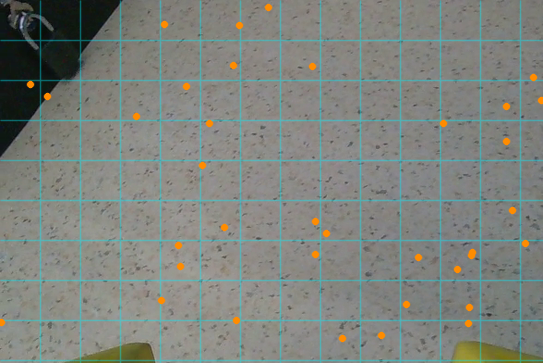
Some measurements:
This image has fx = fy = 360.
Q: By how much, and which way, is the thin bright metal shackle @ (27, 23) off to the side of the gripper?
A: For the thin bright metal shackle @ (27, 23): 224 mm left.
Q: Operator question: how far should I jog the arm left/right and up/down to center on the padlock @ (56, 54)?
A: Move the gripper 217 mm left and 68 mm up.
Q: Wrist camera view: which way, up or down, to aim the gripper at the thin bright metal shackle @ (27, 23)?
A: Move up in the image.
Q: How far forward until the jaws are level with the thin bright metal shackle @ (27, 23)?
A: About 269 mm, forward only.
